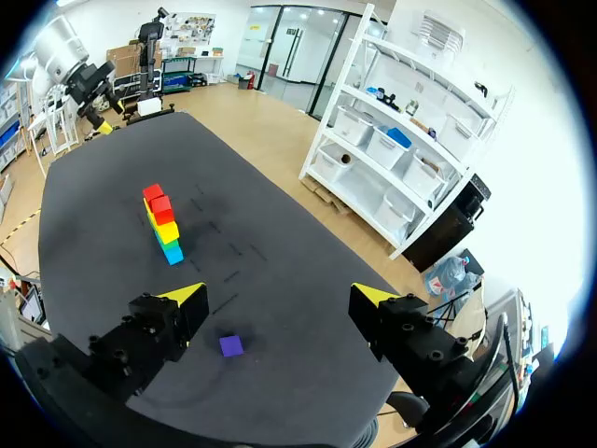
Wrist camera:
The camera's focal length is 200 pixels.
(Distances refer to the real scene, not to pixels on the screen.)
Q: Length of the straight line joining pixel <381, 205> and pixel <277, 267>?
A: 1.35 m
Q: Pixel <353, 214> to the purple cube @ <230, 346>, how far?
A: 1.68 m
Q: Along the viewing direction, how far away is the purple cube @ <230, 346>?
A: 0.23 m
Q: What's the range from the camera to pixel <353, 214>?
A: 1.74 m
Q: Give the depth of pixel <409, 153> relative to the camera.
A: 1.32 m
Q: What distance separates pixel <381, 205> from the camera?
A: 1.46 m
